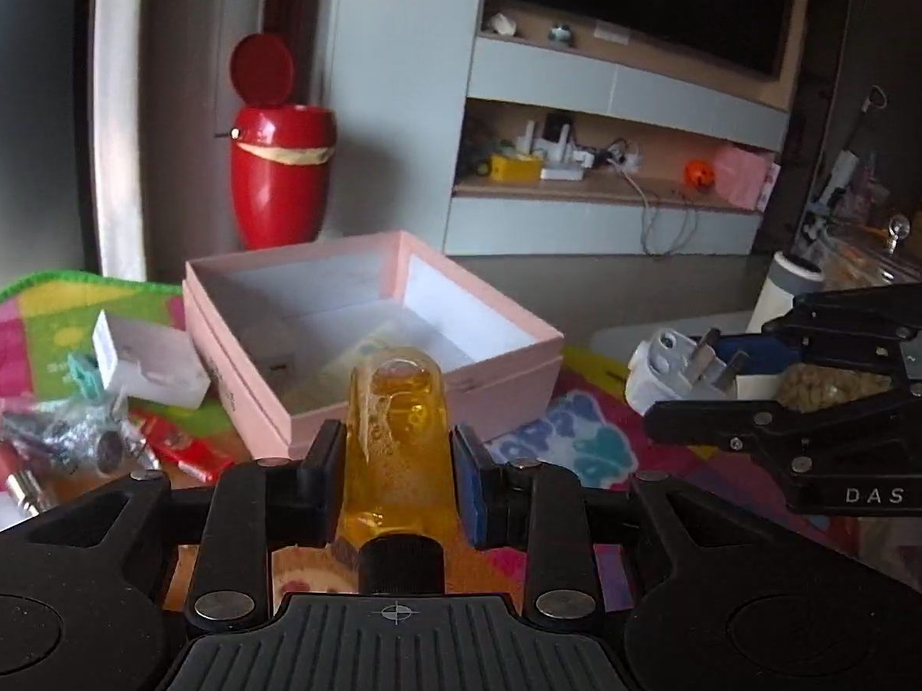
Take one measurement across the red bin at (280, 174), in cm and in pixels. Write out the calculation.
True span ≈ 24.3 cm
Opposite edges: (230, 141), (335, 141)
Span in pixels = 335 - 230 = 105 px
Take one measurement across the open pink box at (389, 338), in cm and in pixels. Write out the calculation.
True span ≈ 23.8 cm
Opposite edges: (203, 359), (546, 322)
Span in pixels = √((546 - 203)² + (359 - 322)²) = 345 px
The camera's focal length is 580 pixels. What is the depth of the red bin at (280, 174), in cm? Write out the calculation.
Distance = focal length · true span / span in pixels = 580 · 24.3 / 105 = 134.2 cm
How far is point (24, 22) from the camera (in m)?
0.907
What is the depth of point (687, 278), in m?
2.150
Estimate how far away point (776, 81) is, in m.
2.247
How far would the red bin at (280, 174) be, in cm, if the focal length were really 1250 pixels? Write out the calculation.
Distance = focal length · true span / span in pixels = 1250 · 24.3 / 105 = 289.3 cm
